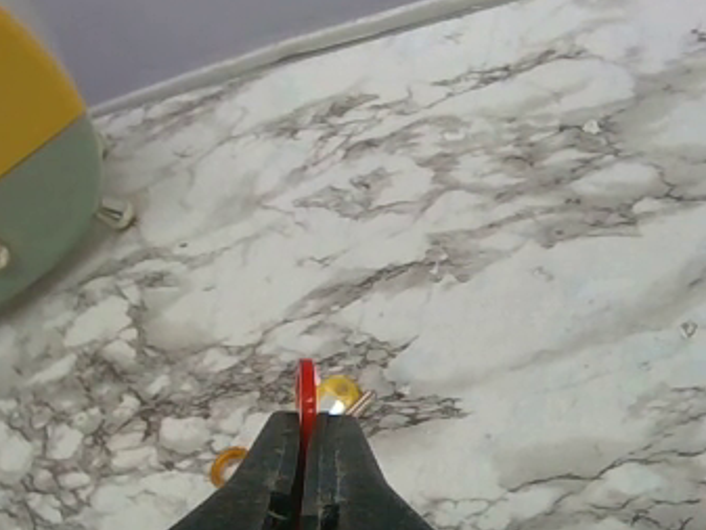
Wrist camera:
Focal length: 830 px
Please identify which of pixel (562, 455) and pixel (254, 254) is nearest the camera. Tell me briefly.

Pixel (562, 455), it seems.

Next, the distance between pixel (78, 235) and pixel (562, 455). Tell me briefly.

39.4 cm

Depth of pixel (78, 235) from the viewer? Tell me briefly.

About 59.2 cm.

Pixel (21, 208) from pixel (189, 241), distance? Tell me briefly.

Straight line: 11.5 cm.

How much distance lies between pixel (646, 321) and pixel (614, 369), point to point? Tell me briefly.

~2.7 cm

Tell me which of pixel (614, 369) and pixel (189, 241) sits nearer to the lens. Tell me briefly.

Pixel (614, 369), by the look of it.

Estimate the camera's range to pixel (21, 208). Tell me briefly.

Close to 56.3 cm.

